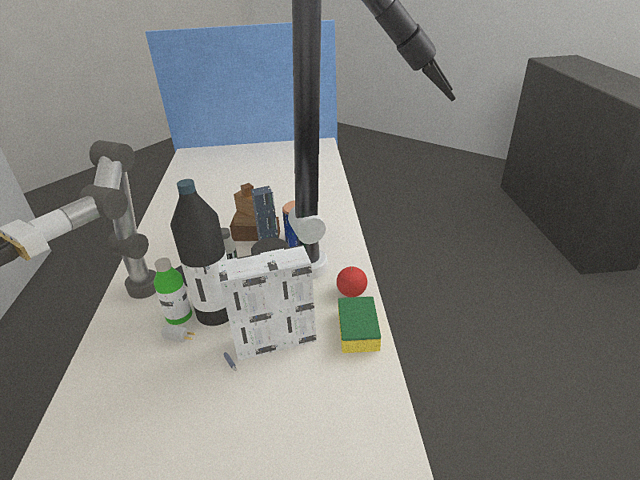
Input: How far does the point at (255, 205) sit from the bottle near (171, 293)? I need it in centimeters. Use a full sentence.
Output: The point at (255, 205) lies at a distance from the bottle near (171, 293) of about 27.6 cm.
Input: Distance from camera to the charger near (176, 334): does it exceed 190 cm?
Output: no
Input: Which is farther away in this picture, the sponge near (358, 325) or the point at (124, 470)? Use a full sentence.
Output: Comparing how far the sponge near (358, 325) and the point at (124, 470) are from the camera, the farther is the sponge near (358, 325).
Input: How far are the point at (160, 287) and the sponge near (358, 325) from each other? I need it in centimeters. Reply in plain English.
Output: Straight-line distance, the point at (160, 287) to the sponge near (358, 325): 39.7 cm.
